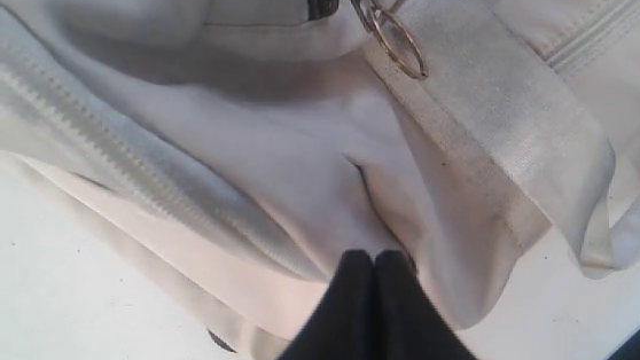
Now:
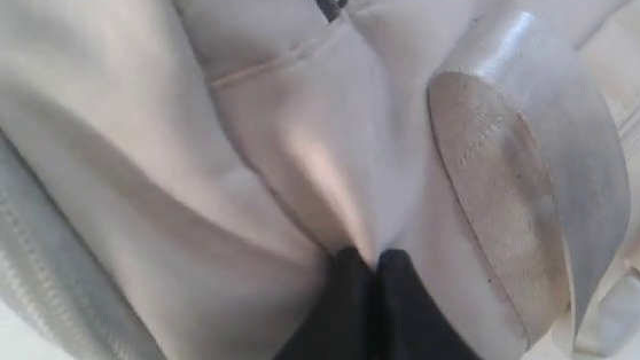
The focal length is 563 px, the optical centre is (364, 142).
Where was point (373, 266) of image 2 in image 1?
on the gripper
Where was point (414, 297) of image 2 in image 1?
on the gripper
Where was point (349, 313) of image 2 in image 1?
on the gripper
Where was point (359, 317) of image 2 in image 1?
on the gripper
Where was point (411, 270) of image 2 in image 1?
on the gripper
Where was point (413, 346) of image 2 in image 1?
on the gripper
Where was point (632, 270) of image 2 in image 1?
out of view
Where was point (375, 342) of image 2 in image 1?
on the gripper
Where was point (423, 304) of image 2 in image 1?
on the gripper
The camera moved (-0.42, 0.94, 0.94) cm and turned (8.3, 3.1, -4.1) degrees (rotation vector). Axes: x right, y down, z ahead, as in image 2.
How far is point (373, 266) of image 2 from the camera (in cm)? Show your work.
Same point in image 1: it moves with the camera, so can't triangulate
Estimated depth ≈ 10.8 cm
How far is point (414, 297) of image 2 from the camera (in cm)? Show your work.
Same point in image 1: it moves with the camera, so can't triangulate
Estimated depth ≈ 9.4 cm
